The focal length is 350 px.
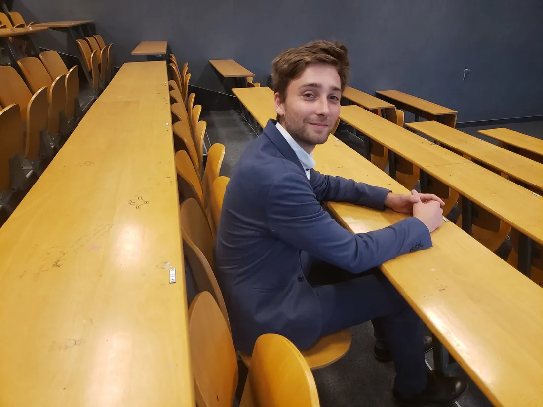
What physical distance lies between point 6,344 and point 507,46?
652cm

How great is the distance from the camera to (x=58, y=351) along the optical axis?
642mm

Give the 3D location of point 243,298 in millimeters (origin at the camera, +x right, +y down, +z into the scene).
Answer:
(-82, 279, 1013)

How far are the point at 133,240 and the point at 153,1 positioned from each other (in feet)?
14.0

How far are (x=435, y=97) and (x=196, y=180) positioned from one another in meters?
4.90

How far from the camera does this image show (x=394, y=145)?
233 cm

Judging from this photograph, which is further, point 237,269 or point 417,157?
point 417,157

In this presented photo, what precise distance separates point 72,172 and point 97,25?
3.89 meters

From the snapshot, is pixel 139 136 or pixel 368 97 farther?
pixel 368 97

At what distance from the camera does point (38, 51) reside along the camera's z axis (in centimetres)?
404

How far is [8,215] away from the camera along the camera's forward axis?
163 centimetres

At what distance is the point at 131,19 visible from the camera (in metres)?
4.29

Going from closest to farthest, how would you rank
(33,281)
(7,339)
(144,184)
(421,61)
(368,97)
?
(7,339)
(33,281)
(144,184)
(368,97)
(421,61)

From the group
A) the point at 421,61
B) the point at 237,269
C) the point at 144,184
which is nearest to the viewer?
the point at 237,269

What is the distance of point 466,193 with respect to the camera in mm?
1646

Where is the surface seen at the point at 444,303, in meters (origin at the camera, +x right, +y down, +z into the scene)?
(0.42, 0.24, 0.85)

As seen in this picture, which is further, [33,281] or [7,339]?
[33,281]

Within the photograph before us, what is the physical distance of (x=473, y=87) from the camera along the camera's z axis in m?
5.30

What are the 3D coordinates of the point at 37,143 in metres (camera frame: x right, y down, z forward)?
(-1.33, -0.34, 1.97)

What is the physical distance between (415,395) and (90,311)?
111 centimetres

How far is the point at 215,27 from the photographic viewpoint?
4426mm

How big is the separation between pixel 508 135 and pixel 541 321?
2.78 meters

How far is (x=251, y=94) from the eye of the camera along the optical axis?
3.35 meters
